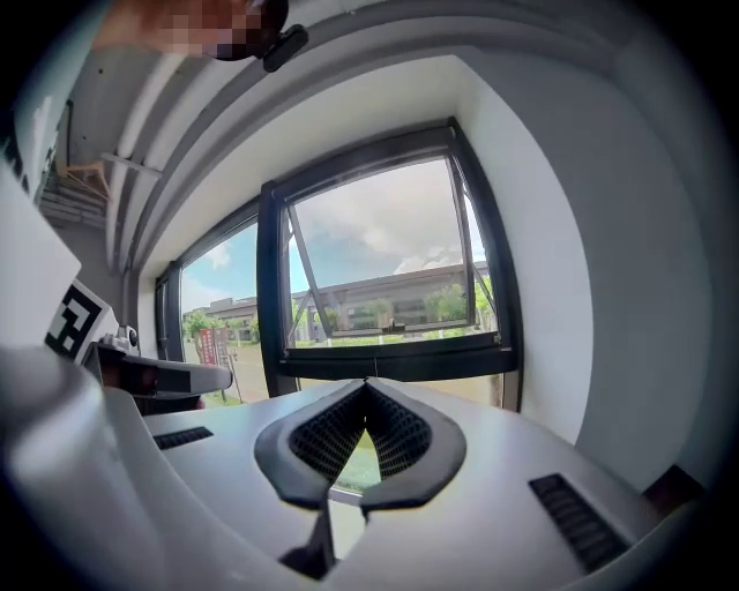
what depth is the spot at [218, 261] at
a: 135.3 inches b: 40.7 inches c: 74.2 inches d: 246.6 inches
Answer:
b
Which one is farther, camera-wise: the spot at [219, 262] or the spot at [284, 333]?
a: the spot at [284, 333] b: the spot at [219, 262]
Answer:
b
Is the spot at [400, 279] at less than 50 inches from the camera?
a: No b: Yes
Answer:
b
